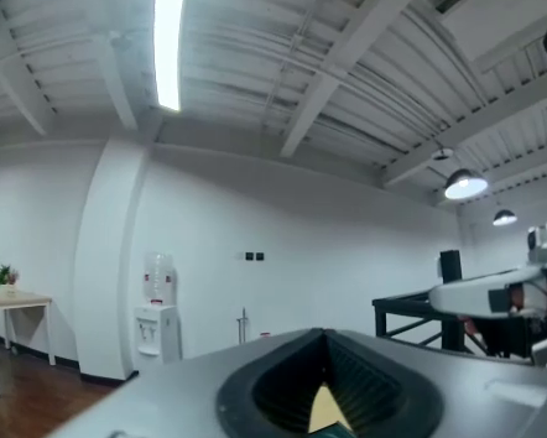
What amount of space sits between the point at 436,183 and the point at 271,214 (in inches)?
131.52

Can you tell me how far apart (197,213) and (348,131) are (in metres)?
1.912

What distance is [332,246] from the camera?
2201 mm

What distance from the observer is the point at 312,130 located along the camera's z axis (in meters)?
2.168

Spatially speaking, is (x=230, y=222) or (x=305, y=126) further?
(x=230, y=222)

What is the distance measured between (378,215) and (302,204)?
1.255 metres

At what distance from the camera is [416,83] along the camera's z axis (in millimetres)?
1267

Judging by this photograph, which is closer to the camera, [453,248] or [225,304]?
[225,304]

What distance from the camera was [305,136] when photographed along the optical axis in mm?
2285

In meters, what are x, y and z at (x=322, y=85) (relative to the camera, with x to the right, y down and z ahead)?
(0.335, -1.081, 1.336)

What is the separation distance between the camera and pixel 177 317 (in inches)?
63.10

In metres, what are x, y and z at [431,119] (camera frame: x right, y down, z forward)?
(1.707, -1.241, 1.569)

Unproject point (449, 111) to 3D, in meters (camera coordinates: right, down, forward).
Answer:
(1.828, -1.300, 1.380)

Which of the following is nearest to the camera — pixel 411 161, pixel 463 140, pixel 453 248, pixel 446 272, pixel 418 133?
pixel 446 272

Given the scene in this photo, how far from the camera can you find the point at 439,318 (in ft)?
1.567

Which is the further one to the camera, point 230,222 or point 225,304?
point 230,222

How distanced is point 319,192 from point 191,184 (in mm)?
1505

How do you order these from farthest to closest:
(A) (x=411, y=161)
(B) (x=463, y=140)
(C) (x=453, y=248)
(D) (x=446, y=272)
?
1. (C) (x=453, y=248)
2. (A) (x=411, y=161)
3. (B) (x=463, y=140)
4. (D) (x=446, y=272)

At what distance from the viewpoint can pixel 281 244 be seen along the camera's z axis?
2.060 metres

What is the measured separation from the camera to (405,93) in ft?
4.623

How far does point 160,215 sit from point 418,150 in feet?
10.562

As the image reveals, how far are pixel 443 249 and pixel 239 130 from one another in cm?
434.7

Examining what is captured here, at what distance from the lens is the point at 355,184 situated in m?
2.569
